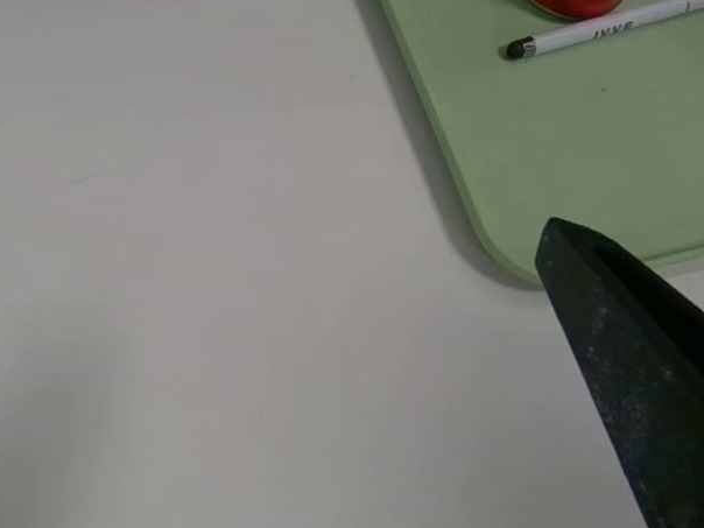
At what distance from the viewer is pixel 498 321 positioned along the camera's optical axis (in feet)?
1.016

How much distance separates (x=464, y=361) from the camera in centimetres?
30.0

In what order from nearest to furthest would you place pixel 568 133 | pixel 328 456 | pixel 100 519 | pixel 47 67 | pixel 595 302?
pixel 595 302 < pixel 100 519 < pixel 328 456 < pixel 47 67 < pixel 568 133

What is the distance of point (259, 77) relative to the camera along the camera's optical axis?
0.328 meters

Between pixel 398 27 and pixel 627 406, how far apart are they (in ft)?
0.860

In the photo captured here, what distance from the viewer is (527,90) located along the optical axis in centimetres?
35.3

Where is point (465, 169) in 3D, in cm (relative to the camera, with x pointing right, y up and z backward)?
(4.5, 4.0, -33.0)

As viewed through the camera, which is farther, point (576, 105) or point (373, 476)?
point (576, 105)

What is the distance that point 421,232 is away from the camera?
31.7cm

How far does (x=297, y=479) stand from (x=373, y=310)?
71 millimetres

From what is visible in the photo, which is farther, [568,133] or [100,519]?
[568,133]

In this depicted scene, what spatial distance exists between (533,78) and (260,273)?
15.6cm

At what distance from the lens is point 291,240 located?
0.303 meters

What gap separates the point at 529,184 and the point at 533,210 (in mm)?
12

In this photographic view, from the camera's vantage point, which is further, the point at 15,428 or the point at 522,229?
the point at 522,229

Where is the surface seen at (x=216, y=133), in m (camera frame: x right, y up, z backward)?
(-0.058, 0.055, -0.313)

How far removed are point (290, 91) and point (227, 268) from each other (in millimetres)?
88

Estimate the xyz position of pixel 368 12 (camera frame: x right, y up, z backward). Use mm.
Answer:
(6, 116, -354)

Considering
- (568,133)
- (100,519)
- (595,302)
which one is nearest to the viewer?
(595,302)

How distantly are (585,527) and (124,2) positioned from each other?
11.16 inches

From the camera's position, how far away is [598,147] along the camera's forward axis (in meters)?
0.350

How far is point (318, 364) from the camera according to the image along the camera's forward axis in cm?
28.7

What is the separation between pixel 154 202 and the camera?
295 mm
